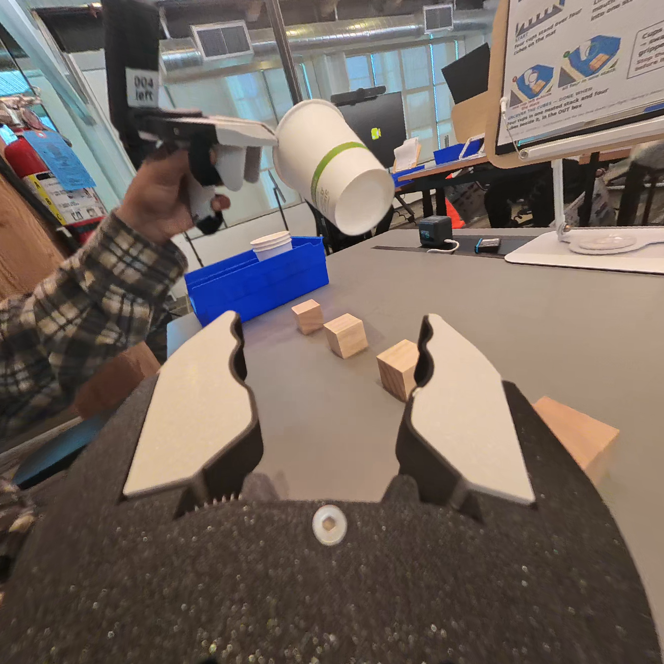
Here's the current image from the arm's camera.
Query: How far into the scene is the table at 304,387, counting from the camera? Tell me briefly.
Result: Estimated at 32.6 cm.
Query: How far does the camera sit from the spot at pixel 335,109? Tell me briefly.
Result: It's roughly 27.1 cm from the lens.
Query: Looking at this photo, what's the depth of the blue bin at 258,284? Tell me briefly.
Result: Roughly 54.8 cm from the viewpoint.
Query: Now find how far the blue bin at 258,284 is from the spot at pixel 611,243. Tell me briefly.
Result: Straight line: 57.1 cm.
